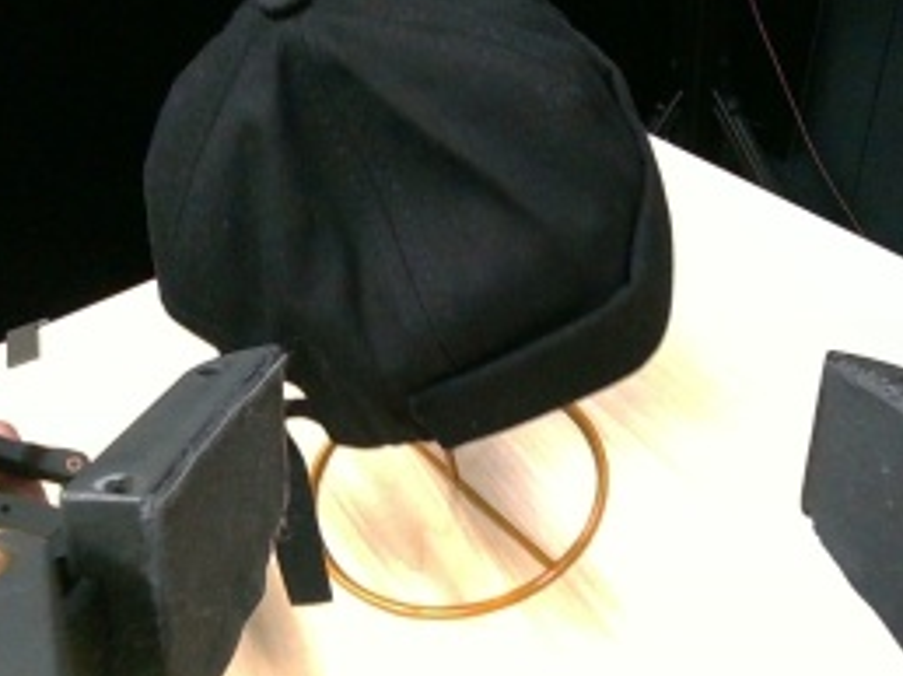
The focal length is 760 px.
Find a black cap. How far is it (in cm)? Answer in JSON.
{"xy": [407, 211], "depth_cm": 21.5}
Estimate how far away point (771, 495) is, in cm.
36.8
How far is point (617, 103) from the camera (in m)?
0.245
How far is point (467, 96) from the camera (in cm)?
21.1
